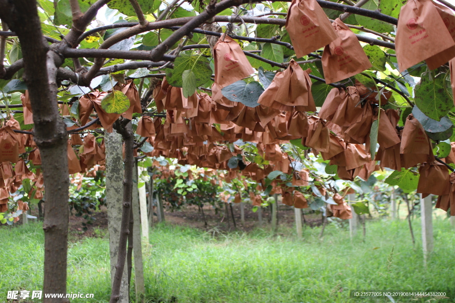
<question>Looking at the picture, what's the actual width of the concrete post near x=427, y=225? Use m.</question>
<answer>It's about 0.10 meters across.</answer>
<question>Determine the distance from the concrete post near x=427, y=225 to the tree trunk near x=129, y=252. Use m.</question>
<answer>About 2.92 meters apart.</answer>
